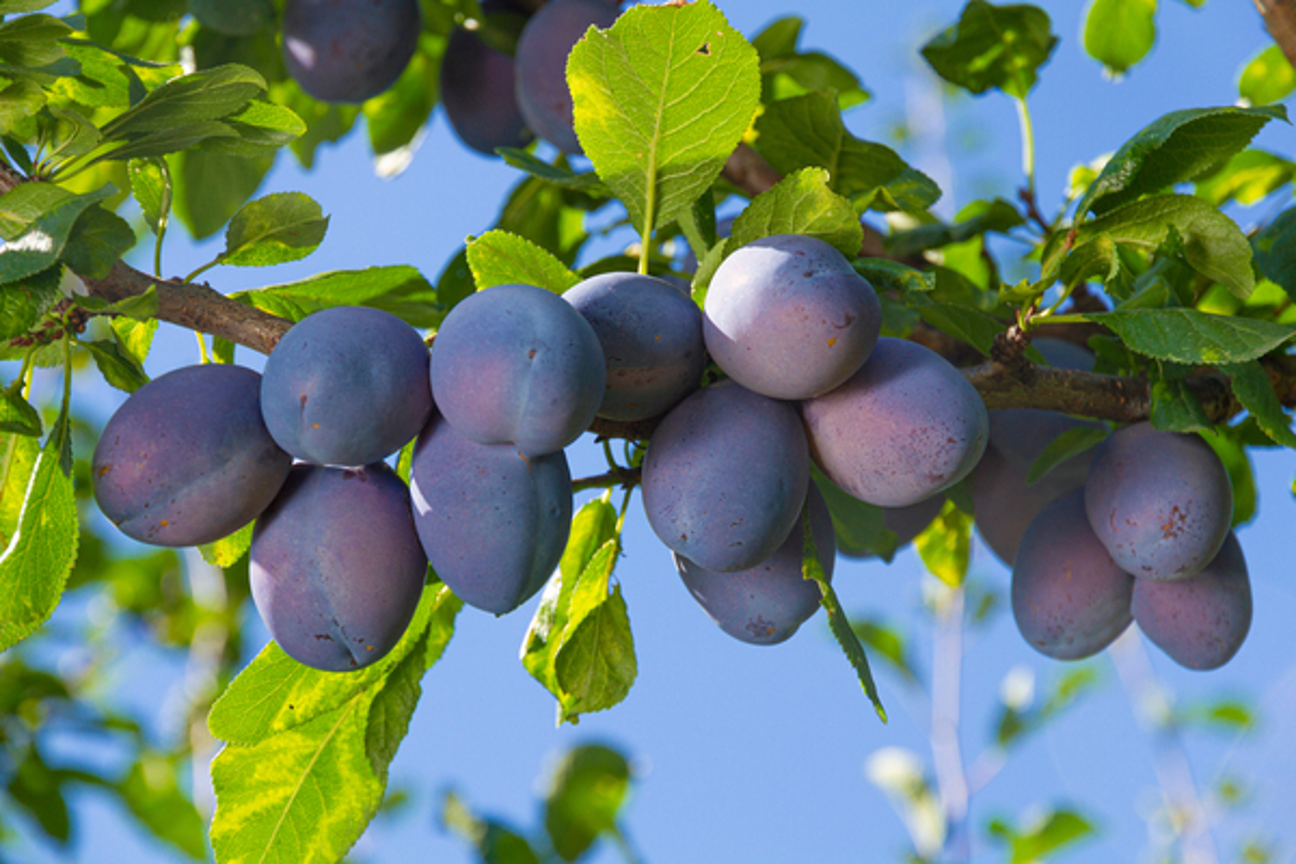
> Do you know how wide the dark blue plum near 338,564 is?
Looks like 3.7 centimetres.
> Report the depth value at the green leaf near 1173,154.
Roughly 36.4 centimetres from the viewpoint.
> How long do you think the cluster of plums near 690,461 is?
I'd guess 23.7 centimetres.
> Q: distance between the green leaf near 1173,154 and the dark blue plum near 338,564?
22.1 centimetres or so.
